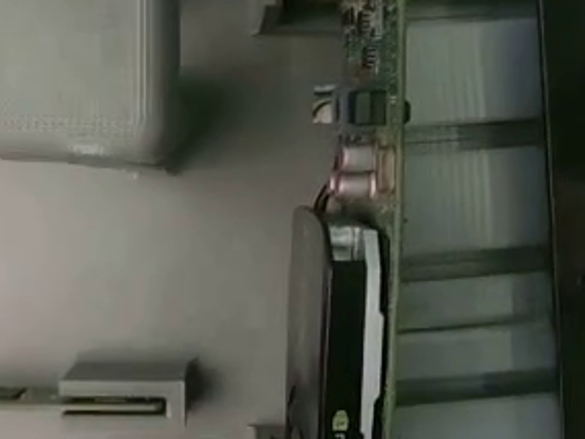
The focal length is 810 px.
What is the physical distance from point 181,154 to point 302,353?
79 millimetres

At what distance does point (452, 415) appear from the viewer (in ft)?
0.849

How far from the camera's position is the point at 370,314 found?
17.3 cm

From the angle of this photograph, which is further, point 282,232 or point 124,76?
point 282,232

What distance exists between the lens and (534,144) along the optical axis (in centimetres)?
25.5

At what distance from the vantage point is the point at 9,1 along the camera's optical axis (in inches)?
4.08

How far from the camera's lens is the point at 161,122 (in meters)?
0.107

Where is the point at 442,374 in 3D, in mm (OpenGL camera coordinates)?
(48, -49, -258)

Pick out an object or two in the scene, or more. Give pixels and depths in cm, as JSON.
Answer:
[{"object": "tray", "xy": [19, 273], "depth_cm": 24.3}, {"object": "gpu", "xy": [343, 392], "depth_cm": 17.4}]

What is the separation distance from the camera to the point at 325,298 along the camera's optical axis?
173 mm

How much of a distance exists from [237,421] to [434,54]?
0.129 meters

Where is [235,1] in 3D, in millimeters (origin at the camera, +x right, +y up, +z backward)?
(-17, 65, -243)

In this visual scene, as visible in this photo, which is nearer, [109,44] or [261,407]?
[109,44]

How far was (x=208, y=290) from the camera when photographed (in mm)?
247

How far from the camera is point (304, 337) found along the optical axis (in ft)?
0.638

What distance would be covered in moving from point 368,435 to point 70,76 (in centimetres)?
10.7

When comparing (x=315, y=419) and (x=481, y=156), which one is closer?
(x=315, y=419)

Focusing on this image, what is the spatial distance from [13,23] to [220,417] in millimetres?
170
